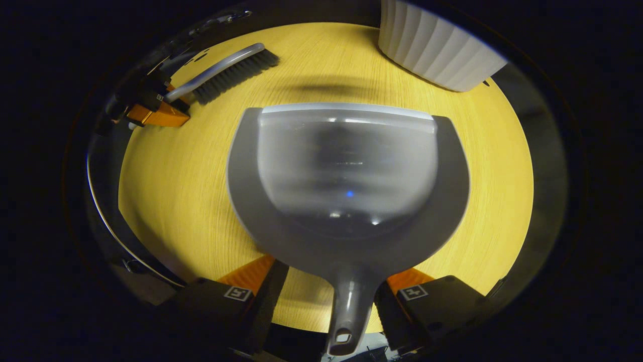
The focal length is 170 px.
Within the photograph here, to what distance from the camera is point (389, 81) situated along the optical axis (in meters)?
0.15

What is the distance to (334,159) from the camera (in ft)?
0.46

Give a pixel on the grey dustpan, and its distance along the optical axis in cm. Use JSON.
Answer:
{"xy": [346, 171], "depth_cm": 13.8}

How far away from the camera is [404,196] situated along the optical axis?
0.13m

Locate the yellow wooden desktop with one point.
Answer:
[176, 191]

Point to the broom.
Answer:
(226, 68)

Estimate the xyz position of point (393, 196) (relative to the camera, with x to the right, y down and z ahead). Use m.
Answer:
(0.063, 0.012, 0.133)

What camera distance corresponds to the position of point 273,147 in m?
0.14

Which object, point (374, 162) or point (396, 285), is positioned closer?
point (396, 285)

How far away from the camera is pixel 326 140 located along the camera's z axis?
141 mm

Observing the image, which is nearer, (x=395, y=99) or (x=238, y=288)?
(x=238, y=288)

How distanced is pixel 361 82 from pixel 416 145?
0.11m

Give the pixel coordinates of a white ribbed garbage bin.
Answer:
(437, 47)

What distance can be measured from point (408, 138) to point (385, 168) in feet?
0.15

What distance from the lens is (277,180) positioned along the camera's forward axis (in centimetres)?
14.3

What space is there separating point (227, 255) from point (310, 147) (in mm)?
164

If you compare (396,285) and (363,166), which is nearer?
(396,285)

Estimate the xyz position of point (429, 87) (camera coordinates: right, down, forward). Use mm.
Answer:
(156, -161, 151)

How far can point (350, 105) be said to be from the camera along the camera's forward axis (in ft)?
0.45

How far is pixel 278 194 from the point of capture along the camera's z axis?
0.465 feet
